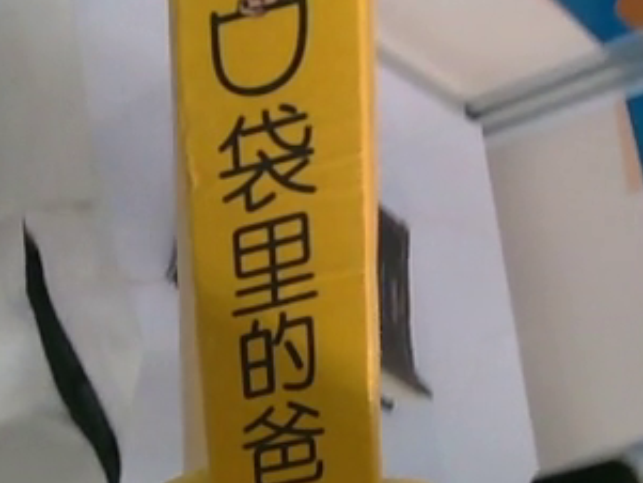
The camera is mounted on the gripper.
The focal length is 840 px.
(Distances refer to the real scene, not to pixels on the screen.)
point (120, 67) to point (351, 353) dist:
414mm
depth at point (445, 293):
681mm
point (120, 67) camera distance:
450mm
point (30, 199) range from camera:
380mm
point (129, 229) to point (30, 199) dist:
59mm
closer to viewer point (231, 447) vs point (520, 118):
point (231, 447)
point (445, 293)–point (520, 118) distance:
256mm
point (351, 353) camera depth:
64mm
